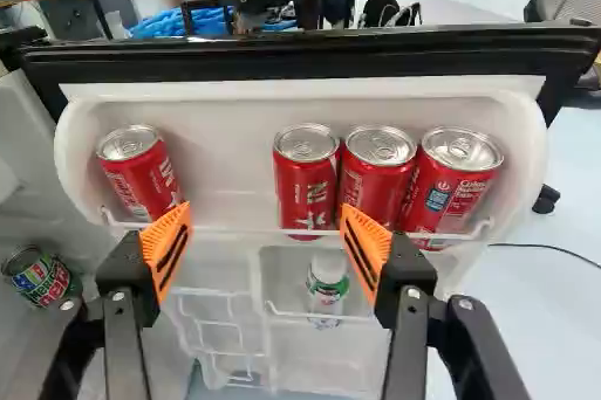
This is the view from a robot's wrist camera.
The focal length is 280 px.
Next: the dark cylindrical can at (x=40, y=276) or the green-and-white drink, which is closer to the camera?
The green-and-white drink, it seems.
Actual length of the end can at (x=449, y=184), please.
close to 8.6 cm
